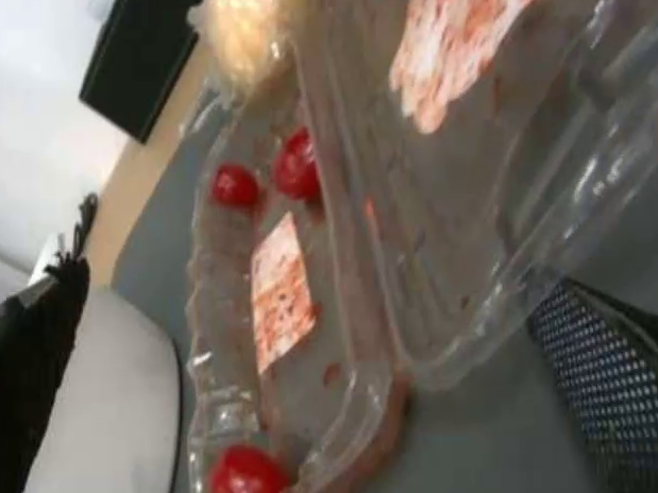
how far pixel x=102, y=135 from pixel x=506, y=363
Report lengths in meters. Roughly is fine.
0.80

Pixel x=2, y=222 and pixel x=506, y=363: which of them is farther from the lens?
pixel x=2, y=222

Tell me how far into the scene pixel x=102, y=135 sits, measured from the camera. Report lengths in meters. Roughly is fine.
0.81

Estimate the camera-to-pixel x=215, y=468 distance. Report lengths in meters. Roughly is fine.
0.19

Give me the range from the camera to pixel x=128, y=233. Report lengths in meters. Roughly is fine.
0.58

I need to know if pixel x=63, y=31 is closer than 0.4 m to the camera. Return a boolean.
false

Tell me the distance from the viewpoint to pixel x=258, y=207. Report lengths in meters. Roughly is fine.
0.28

